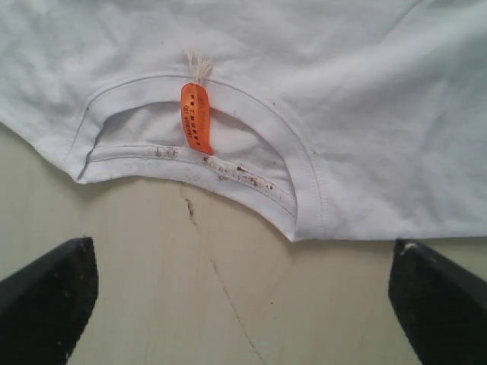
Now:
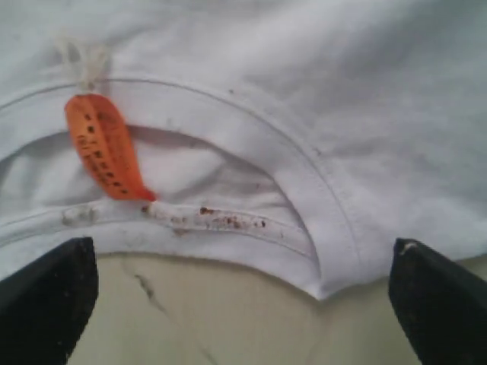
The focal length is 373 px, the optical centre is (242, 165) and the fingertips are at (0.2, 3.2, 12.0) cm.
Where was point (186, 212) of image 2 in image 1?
[229, 167]
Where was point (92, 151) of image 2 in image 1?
[189, 115]
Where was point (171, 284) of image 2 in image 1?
[206, 210]
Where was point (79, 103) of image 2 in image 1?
[190, 87]
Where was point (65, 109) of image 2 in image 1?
[182, 89]
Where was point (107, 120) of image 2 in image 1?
[200, 101]
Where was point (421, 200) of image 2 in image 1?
[367, 197]
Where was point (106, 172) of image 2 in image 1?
[193, 129]
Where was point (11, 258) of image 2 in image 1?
[118, 167]
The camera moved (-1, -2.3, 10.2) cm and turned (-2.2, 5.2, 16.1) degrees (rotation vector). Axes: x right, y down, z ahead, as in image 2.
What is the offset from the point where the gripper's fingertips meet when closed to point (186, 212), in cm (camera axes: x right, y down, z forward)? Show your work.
Same point in image 1: (229, 167)
Lens distortion: small
Without the rotation = (229, 167) rotated by (2.2, -5.2, -16.1) degrees = (194, 161)
Shift in y = 161 − 212 = -51 px
Pixels from centre = 161 − 165 = -4 px
Depth = (focal length × move down − pixels from centre × move ahead) ÷ shift = (373 × (-2.3) − (-4) × 10.2) ÷ (-51) = (-857.9 − (-40.8)) ÷ (-51) = -817.1 ÷ (-51) = 16.0 cm
Right of the camera = (x − centre x) × depth ÷ focal length = (186 − 242) × 16.0 ÷ 373 = -2.4 cm
Down from the camera = (y − centre y) × depth ÷ focal length = (212 − 165) × 16.0 ÷ 373 = 2.0 cm
From the fingertips = (right, down, depth) − fingertips = (-2.4, 2.0, 16.0) − (0.2, 3.2, 12.0) = (-2.6, -1.2, 4.0) cm
Between the fingers? no
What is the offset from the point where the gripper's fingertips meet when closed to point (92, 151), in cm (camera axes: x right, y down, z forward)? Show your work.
Same point in image 1: (189, 115)
Lens distortion: small
Without the rotation = (189, 115) rotated by (2.2, -5.2, -16.1) degrees = (140, 121)
Shift in x = 140 − 92 = 48 px
Pixels from centre = 140 − 242 = -102 px
Depth = (focal length × move right − pixels from centre × move ahead) ÷ shift = (373 × (-1) − (-102) × 10.2) ÷ 48 = (-373 − (-1040.4)) ÷ 48 = 667.4 ÷ 48 = 13.9 cm
Right of the camera = (x − centre x) × depth ÷ focal length = (92 − 242) × 13.9 ÷ 373 = -5.6 cm
Down from the camera = (y − centre y) × depth ÷ focal length = (151 − 165) × 13.9 ÷ 373 = -0.5 cm
From the fingertips = (right, down, depth) − fingertips = (-5.6, -0.5, 13.9) − (0.2, 3.2, 12.0) = (-5.8, -3.7, 1.9) cm
Between the fingers? no
